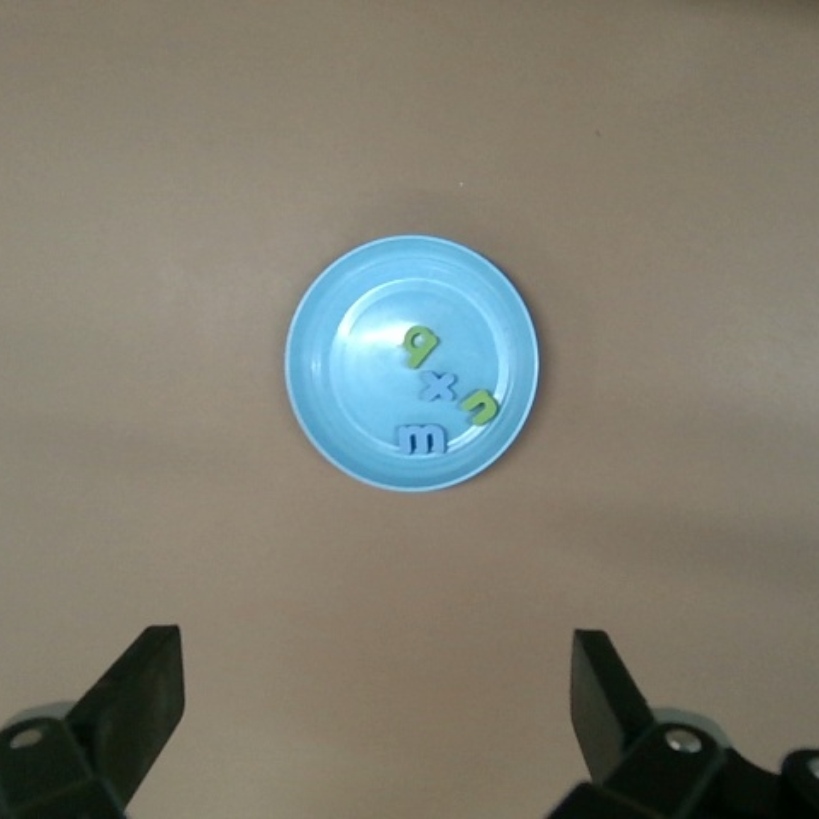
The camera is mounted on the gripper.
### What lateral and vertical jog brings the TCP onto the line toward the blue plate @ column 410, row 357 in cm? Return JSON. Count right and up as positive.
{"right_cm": 0.3, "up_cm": 7.7}

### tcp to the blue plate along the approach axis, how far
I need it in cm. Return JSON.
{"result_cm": 37.8}

